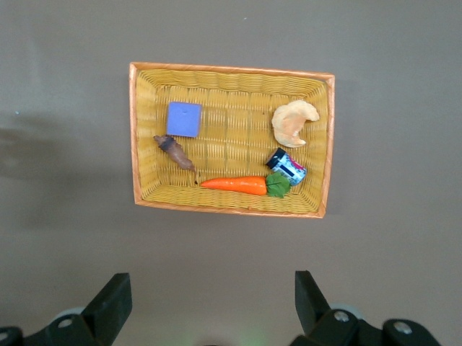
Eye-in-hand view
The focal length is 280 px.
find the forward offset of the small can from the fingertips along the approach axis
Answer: 41.3 cm
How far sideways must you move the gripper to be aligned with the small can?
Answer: right: 11.1 cm
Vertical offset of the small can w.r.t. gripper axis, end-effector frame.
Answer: up: 3.7 cm
